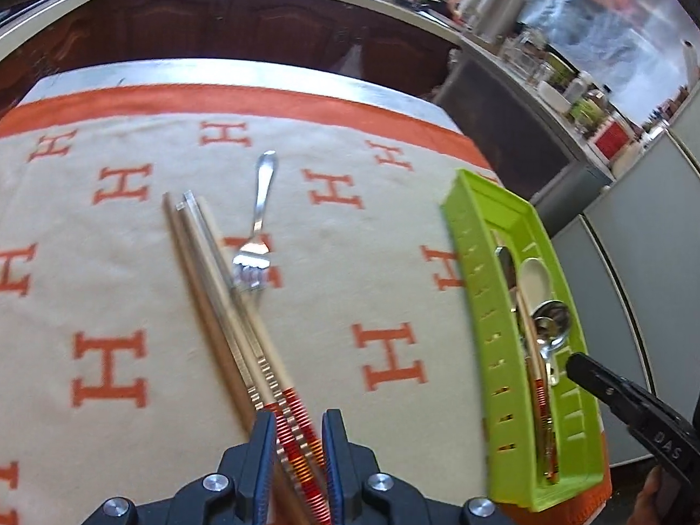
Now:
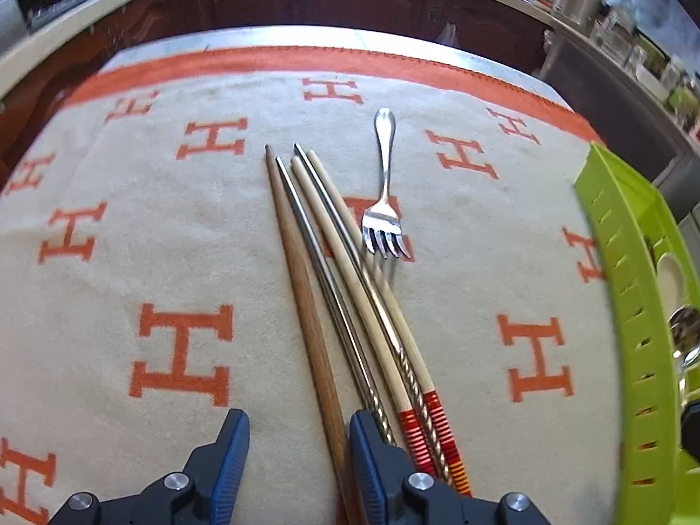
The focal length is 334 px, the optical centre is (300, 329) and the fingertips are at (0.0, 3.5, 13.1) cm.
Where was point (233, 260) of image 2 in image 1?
[144, 294]
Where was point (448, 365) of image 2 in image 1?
[308, 367]
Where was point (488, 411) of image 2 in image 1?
[344, 399]
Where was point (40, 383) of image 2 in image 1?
out of view
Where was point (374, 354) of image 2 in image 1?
[245, 362]
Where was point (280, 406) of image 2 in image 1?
[187, 404]
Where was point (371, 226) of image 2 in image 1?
[241, 262]
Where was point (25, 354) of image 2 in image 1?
out of view
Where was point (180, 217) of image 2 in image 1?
[99, 258]
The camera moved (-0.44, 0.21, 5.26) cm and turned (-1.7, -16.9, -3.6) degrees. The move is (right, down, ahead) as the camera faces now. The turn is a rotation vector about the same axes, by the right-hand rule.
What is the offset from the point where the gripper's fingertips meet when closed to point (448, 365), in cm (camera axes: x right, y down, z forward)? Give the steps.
In image 1: (308, 367)
Lens distortion: too large to triangulate
Depth by eye ≈ 14.7 cm
Right of the camera ≈ 7.0 cm
Down from the camera ≈ 1.7 cm
From the fingertips = (right, down, depth) − fingertips = (7.0, 1.7, 14.7) − (0.0, 3.5, 13.1) = (7.0, -1.8, 1.6) cm
Would the fingertips close on that exact spot? no
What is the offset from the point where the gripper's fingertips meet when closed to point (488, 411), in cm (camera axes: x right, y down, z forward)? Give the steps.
In image 1: (344, 399)
Lens distortion: too large to triangulate
Depth by eye ≈ 13.9 cm
Right of the camera ≈ 9.0 cm
Down from the camera ≈ 4.0 cm
From the fingertips = (right, down, depth) − fingertips = (9.0, 4.0, 13.9) − (0.0, 3.5, 13.1) = (9.0, 0.5, 0.8) cm
Would the fingertips close on that exact spot? no
